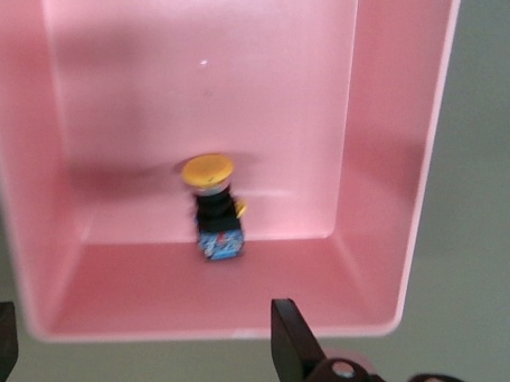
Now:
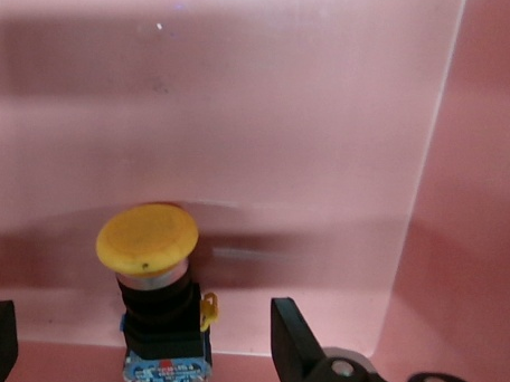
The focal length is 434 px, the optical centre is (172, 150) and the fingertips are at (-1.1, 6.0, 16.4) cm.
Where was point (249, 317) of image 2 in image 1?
[262, 214]
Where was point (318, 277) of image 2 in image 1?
[297, 187]
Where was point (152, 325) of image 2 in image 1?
[213, 216]
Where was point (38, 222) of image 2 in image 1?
[145, 170]
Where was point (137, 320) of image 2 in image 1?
[204, 214]
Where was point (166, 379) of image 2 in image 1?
[220, 247]
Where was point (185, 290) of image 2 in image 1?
[227, 196]
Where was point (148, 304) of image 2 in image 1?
[211, 203]
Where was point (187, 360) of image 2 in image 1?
[231, 233]
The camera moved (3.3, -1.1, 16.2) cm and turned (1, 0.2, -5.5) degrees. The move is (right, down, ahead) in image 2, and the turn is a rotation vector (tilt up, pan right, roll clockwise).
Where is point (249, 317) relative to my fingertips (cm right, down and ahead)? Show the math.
Same point in image 1: (262, 214)
Lens distortion: small
Corrected for the turn = (262, 214) rotated by (-1, -0.2, 5.5) degrees = (254, 230)
Disparity in y = 230 - 317 = -87 px
Pixels from centre = 230 - 150 = 80 px
Depth = (focal length * move down - pixels from centre * move ahead) / disparity = (434 * (-1.1) - 80 * 16.2) / (-87) = (-477.4 - 1296) / (-87) = -1773.4 / (-87) = 20.4 cm
Right of the camera = (x - centre x) * depth / focal length = (249 - 172) * 20.4 / 434 = 3.6 cm
Down from the camera = (y - centre y) * depth / focal length = (317 - 150) * 20.4 / 434 = 7.8 cm
Offset = (right, down, depth) - fingertips = (3.6, 7.8, 20.4) - (-1.1, 6.0, 16.4) = (4.7, 1.8, 4.0) cm
Between the fingers? no
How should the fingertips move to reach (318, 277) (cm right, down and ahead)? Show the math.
Same point in image 1: (297, 187)
Lens distortion: small
Corrected for the turn = (297, 187) rotated by (-1, -0.2, 5.5) degrees = (291, 206)
Disparity in y = 206 - 277 = -71 px
Pixels from centre = 206 - 150 = 56 px
Depth = (focal length * move down - pixels from centre * move ahead) / disparity = (434 * (-1.1) - 56 * 16.2) / (-71) = (-477.4 - 907.2) / (-71) = -1384.6 / (-71) = 19.5 cm
Right of the camera = (x - centre x) * depth / focal length = (318 - 172) * 19.5 / 434 = 6.6 cm
Down from the camera = (y - centre y) * depth / focal length = (277 - 150) * 19.5 / 434 = 5.7 cm
Offset = (right, down, depth) - fingertips = (6.6, 5.7, 19.5) - (-1.1, 6.0, 16.4) = (7.7, -0.3, 3.1) cm
Between the fingers? no
